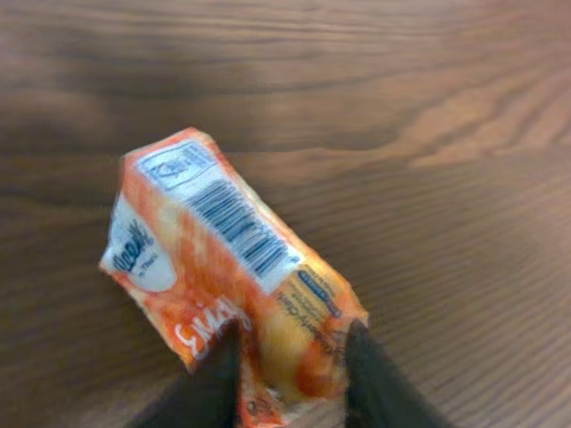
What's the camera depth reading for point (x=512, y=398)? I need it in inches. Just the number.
7.4

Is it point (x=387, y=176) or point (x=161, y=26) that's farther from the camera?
point (x=387, y=176)

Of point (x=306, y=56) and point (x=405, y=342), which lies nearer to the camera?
point (x=405, y=342)

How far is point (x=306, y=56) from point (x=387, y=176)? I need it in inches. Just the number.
3.0

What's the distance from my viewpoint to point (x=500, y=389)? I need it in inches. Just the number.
7.4

